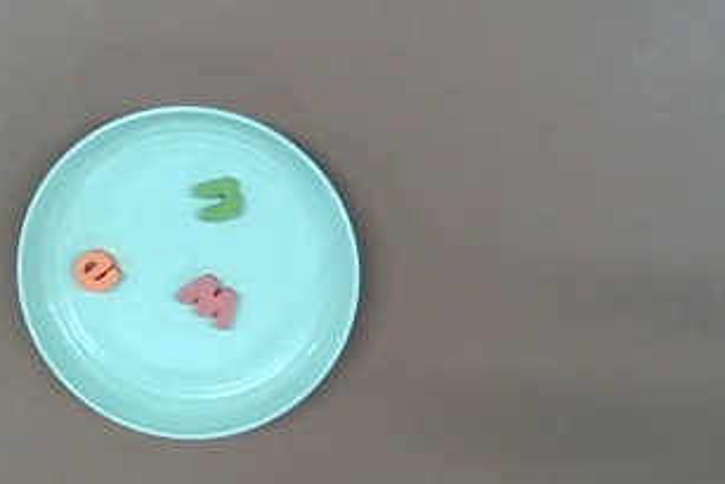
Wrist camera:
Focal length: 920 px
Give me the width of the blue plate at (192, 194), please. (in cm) ~19.8 centimeters
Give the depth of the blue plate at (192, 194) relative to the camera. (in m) ~0.539 meters
